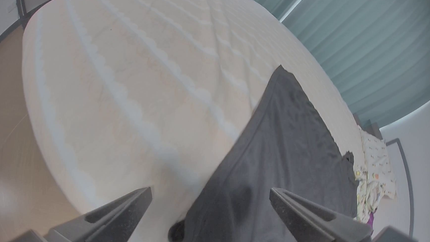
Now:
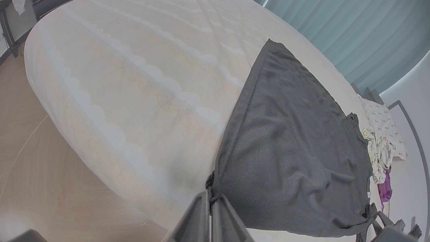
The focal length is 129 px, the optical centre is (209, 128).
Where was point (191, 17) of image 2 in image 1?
[196, 30]
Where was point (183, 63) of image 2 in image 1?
[170, 100]
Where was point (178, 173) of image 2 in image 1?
[145, 234]
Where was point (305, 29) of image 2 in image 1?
[318, 51]
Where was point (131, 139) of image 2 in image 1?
[101, 194]
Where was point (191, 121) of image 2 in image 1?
[164, 182]
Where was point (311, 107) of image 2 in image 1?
[306, 156]
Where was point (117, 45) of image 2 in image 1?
[101, 64]
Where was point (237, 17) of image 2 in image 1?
[250, 34]
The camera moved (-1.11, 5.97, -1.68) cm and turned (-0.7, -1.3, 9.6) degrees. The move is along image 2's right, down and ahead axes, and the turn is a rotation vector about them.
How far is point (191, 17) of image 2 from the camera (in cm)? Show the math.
Match in image 1: (196, 30)
Lens distortion: too large to triangulate
Depth ≈ 23.2 cm
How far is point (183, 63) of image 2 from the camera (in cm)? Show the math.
Match in image 1: (170, 100)
Lens distortion: too large to triangulate
Depth ≈ 15.7 cm
